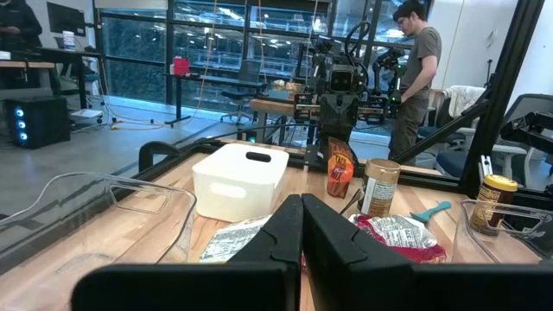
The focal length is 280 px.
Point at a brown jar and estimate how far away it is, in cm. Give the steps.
Pixel: (498, 187)
Opposite edges: (479, 231), (503, 176)
Size in the image = √((503 − 479)² + (231 − 176)²) = 60 px
True size ≈ 11.2 cm
Depth = focal length × true size / size in the image = 280 × 11.2 / 60 = 52.3 cm
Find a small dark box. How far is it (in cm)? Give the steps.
Pixel: (37, 115)
Opposite edges: (35, 98), (39, 147)
Size in the image = √((39 − 35)² + (147 − 98)²) = 49 px
True size ≈ 50.7 cm
Depth = focal length × true size / size in the image = 280 × 50.7 / 49 = 289.7 cm
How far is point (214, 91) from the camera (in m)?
4.498
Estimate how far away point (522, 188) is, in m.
0.742
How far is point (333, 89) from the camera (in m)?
0.571
